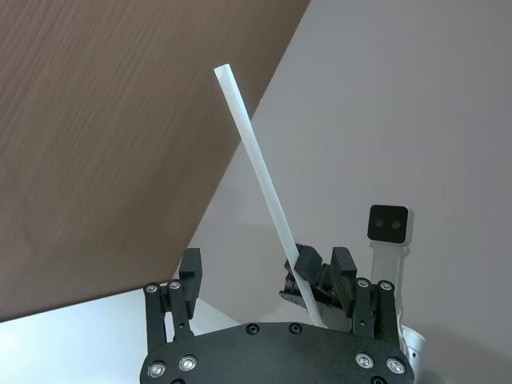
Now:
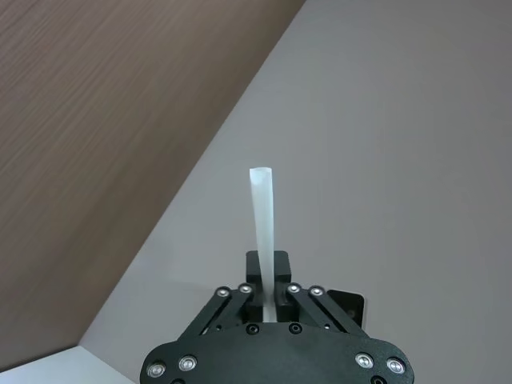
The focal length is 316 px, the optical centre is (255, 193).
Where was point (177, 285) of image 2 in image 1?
[246, 228]
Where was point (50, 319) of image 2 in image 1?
[144, 256]
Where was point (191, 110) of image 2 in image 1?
[239, 58]
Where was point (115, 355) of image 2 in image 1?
[201, 289]
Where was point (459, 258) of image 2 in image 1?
out of view
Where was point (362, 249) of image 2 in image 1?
[428, 179]
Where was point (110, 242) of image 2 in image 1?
[183, 190]
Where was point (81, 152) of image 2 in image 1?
[143, 107]
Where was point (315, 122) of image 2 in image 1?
[372, 51]
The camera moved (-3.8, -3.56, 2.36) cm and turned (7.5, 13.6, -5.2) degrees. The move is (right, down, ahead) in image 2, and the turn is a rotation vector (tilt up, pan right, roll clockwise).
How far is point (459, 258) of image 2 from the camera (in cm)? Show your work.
Match in image 1: out of view, so can't triangulate
Depth by eye ≈ 63.6 cm
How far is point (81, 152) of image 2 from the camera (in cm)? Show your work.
Match in image 1: (143, 107)
Lens distortion: small
With the camera's turn undone = (143, 107) rotated by (-7.5, -13.6, 5.2) degrees = (62, 129)
Parallax in y = 129 - 152 = -23 px
Pixels from centre = 129 - 193 = -64 px
Depth = (focal length * move down - pixels from centre * move ahead) / parallax = (316 * (-3.56) - (-64) * 2.36) / (-23) = (-1124.96 - (-151.04)) / (-23) = -973.92 / (-23) = 42.3 cm
